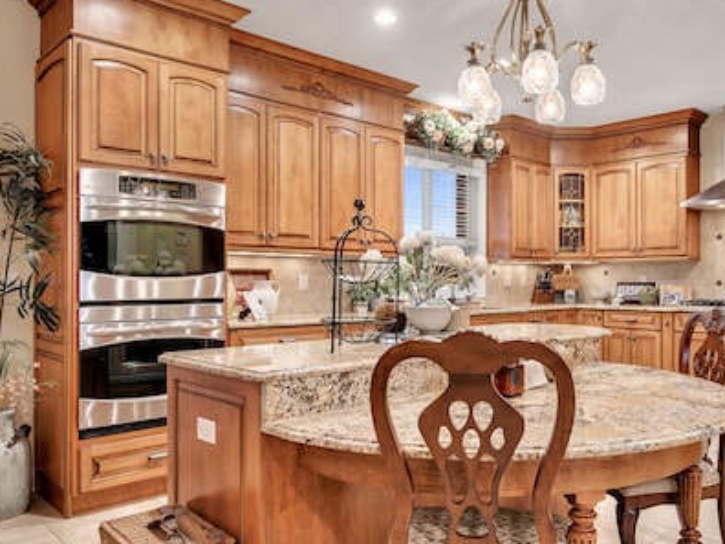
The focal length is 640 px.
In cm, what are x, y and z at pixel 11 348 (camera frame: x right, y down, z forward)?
(-187, 42, 372)

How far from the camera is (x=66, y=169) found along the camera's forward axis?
344cm

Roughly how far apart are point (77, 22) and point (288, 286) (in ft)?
7.32

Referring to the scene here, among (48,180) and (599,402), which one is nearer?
(599,402)

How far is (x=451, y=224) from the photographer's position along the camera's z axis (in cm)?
635

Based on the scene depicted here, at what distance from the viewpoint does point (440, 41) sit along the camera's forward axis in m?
4.28

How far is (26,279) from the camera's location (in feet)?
12.4

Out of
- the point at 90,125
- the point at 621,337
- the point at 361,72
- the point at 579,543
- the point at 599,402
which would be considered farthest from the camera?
the point at 621,337

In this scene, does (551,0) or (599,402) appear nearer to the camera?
(599,402)

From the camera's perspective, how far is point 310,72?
15.6ft

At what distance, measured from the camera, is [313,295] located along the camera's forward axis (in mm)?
5120

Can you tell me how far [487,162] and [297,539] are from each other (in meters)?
4.81

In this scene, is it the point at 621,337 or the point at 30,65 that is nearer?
the point at 30,65

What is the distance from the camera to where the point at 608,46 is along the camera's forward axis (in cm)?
425

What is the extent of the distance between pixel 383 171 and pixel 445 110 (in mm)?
1107

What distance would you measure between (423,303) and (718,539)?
1.84 m

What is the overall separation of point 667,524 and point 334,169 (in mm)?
3248

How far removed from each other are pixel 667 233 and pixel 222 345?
4.38 meters

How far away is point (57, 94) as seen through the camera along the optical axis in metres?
3.57

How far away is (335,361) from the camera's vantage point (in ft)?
6.85

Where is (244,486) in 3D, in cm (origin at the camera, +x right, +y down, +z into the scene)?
(-34, 64, 195)

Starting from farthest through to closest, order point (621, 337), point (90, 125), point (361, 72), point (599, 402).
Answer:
point (621, 337)
point (361, 72)
point (90, 125)
point (599, 402)

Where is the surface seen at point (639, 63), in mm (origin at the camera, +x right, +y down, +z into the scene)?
(2056, -1550, 4538)
